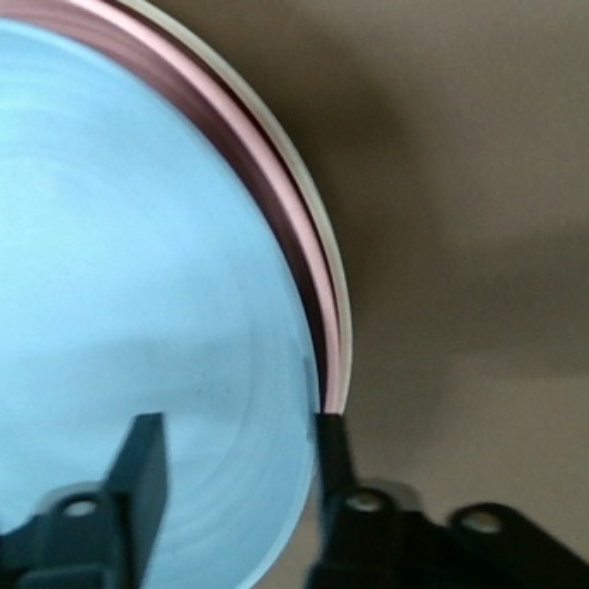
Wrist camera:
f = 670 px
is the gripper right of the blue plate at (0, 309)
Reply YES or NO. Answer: YES
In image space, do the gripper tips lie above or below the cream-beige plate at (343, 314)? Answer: The gripper tips appear below the cream-beige plate at (343, 314) in the camera image.
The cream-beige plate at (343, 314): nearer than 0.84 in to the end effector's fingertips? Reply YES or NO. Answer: NO
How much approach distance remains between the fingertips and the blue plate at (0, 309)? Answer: 5.6 cm or so.
